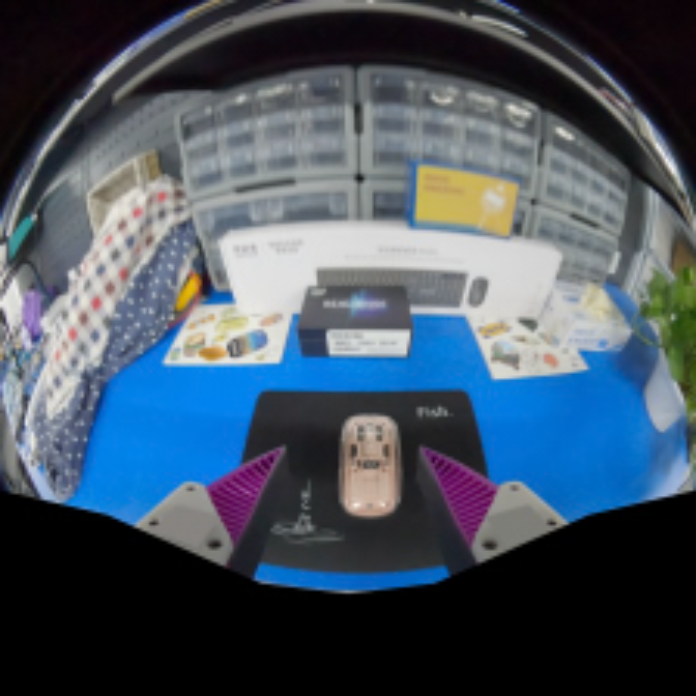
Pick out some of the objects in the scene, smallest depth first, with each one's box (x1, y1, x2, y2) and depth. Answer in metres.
1. black mouse pad: [242, 392, 488, 572], 0.210 m
2. rose gold computer mouse: [339, 413, 401, 519], 0.258 m
3. yellow and blue box: [407, 162, 519, 236], 0.291 m
4. small black box: [298, 286, 413, 357], 0.344 m
5. clear plastic drawer cabinet: [360, 180, 531, 236], 0.360 m
6. clear plastic drawer cabinet: [193, 180, 357, 292], 0.365 m
7. sticker sheet: [469, 320, 587, 379], 0.366 m
8. white keyboard box: [221, 221, 562, 320], 0.380 m
9. sticker sheet: [165, 304, 292, 367], 0.414 m

